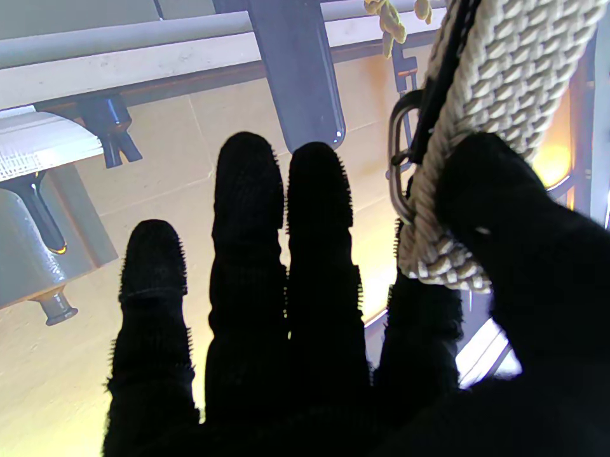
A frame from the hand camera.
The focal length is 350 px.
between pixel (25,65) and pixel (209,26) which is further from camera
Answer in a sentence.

It's pixel (209,26).

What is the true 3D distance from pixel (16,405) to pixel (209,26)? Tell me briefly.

Just about 14.2 in.

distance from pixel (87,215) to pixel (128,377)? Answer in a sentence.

It comes to 9.2 in.

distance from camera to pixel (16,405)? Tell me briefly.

Somewhere near 11.0 in.

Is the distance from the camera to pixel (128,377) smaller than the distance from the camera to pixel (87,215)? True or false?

True.

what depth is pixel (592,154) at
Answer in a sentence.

The camera is 35.0 in from pixel (592,154).

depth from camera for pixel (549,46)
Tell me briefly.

Depth: 3.3 in.

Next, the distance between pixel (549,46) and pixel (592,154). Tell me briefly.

Approximately 42.2 in.

